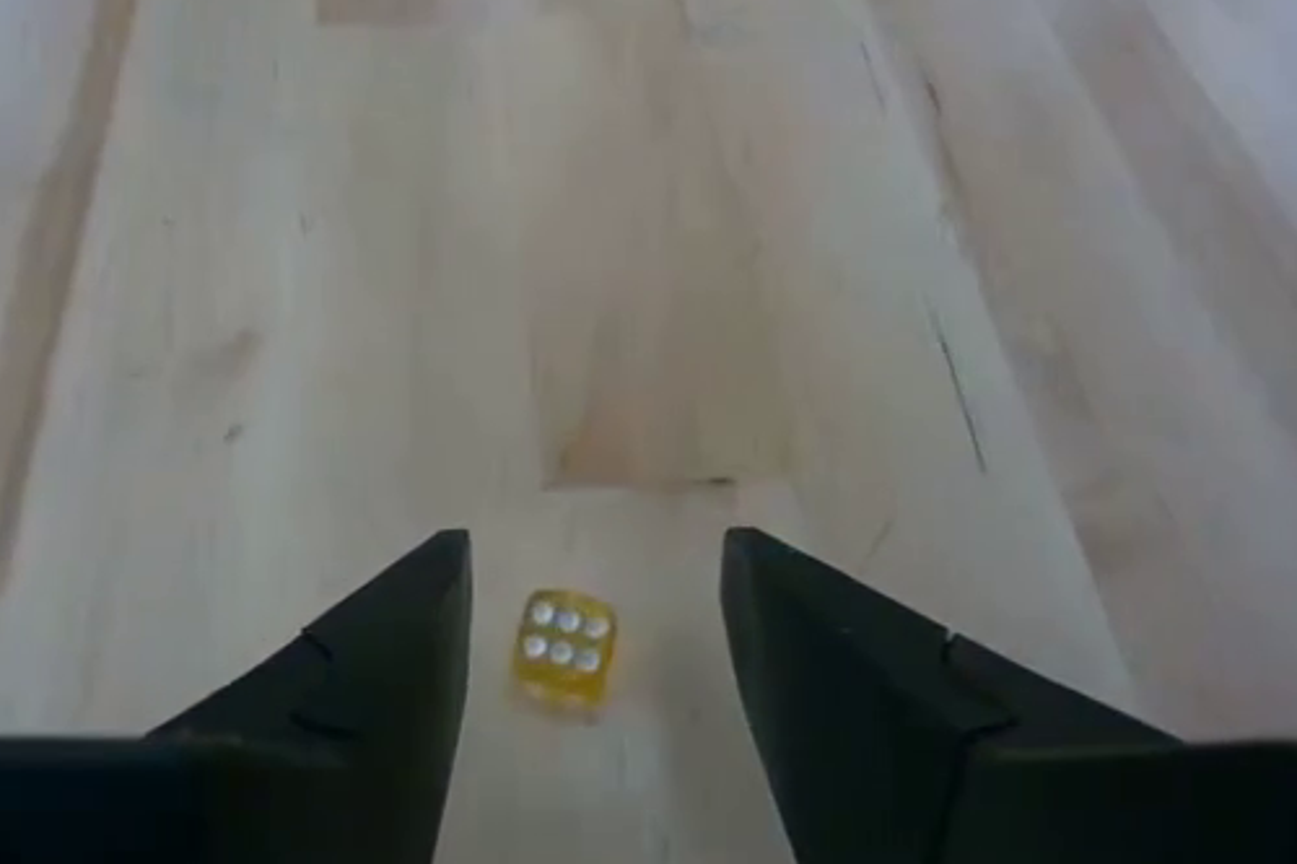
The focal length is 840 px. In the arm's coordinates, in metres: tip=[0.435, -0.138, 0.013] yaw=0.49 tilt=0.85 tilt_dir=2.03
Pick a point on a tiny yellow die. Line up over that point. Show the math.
Tiny yellow die: pixel (566, 626)
Where the gripper would land: (586, 615)
Offset right in the image ≈ -0.003 m
Offset up in the image ≈ -0.002 m
Image right, in the arm's axes = (cos(yaw), sin(yaw)) = (cos(0.49), sin(0.49)) = (0.882, 0.471)
Image up, in the arm's axes = (-sin(yaw), cos(yaw)) = (-0.471, 0.882)
Move = offset right · image right + offset up · image up = -0.003 · (0.882, 0.471) + (-0.002) · (-0.471, 0.882) = (-0.002, -0.003) m
New position = tip + move = (0.435, -0.138) + (-0.002, -0.003) = (0.433, -0.141) m
Distance to move = √((-0.002)² + (-0.003)²) = 0.004 m
Lined up before the move (within 0.02 m)? 0.004 < 0.02, so yes
